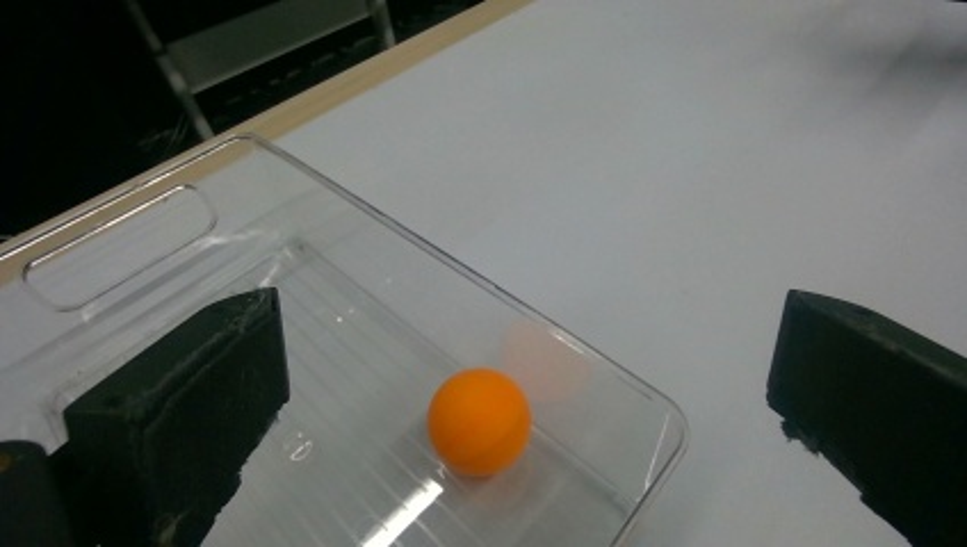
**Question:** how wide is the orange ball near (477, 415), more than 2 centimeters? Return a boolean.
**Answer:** true

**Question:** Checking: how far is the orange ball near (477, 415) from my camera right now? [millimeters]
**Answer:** ~184 millimeters

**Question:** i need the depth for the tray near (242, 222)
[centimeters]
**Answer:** ~33.7 centimeters

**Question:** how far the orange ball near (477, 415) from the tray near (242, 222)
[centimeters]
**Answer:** ~24.0 centimeters

